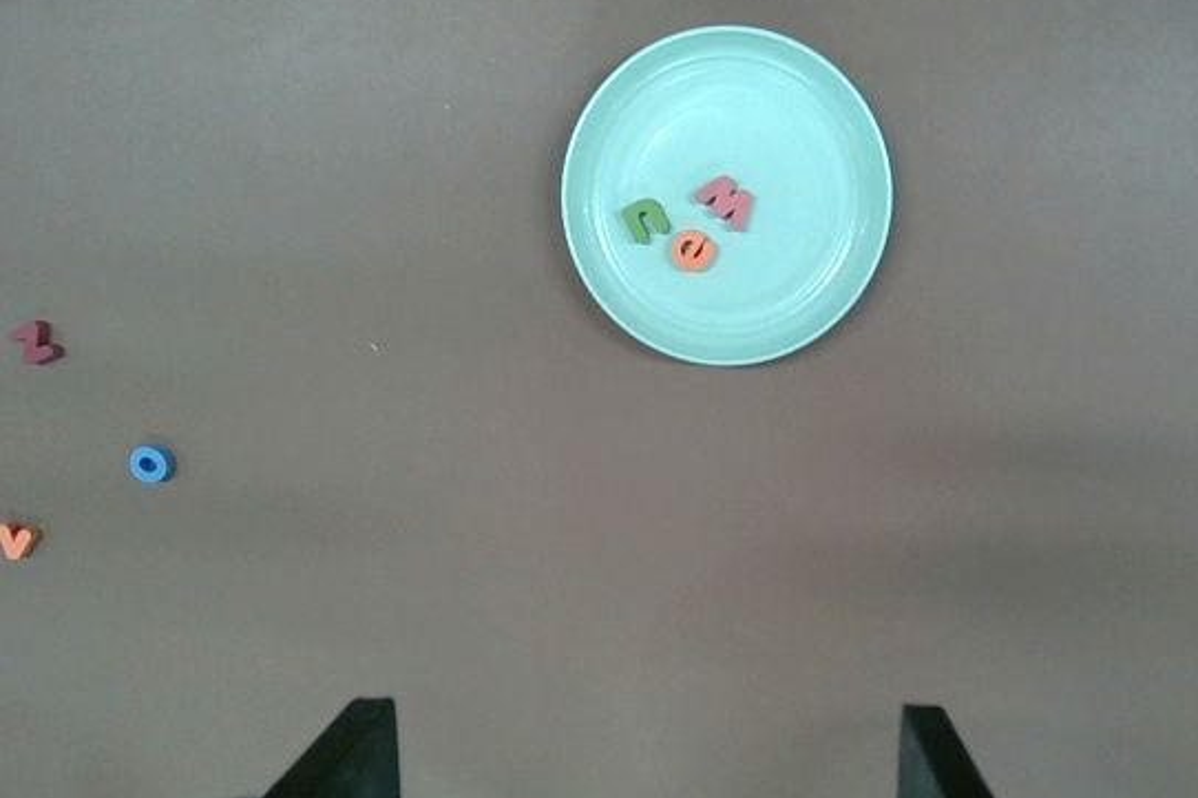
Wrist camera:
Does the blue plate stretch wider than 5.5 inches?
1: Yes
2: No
1

